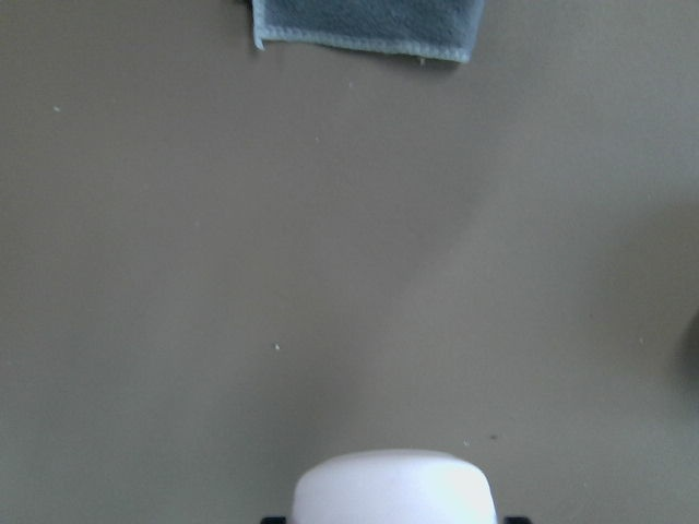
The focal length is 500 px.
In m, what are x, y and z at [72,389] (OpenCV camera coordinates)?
(-0.173, 0.080, 0.313)

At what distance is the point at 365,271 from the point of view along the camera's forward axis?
0.929ft

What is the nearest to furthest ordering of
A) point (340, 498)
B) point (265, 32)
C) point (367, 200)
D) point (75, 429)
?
1. point (340, 498)
2. point (265, 32)
3. point (367, 200)
4. point (75, 429)

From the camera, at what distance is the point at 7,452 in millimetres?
329

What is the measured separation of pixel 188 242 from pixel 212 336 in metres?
0.058

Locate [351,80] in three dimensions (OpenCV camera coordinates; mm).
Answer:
(0, -91, 255)

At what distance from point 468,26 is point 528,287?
140 mm

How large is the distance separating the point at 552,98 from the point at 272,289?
179mm

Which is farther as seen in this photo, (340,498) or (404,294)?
(404,294)

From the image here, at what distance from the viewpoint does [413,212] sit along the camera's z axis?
27.3 centimetres

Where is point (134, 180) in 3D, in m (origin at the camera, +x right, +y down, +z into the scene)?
(-0.118, -0.044, 0.275)

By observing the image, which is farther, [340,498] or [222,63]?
[222,63]

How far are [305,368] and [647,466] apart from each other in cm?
21.9

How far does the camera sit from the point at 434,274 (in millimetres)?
282

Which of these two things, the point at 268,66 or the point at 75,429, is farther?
the point at 75,429

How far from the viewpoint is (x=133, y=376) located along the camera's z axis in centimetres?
30.9

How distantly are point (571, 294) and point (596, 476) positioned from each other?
0.405 feet

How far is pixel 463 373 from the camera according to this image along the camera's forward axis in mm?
298

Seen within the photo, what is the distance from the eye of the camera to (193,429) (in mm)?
317

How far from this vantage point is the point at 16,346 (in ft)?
1.007

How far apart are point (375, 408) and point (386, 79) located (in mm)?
189

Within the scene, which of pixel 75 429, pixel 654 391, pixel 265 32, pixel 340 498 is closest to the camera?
pixel 340 498

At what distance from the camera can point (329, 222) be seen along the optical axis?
276mm
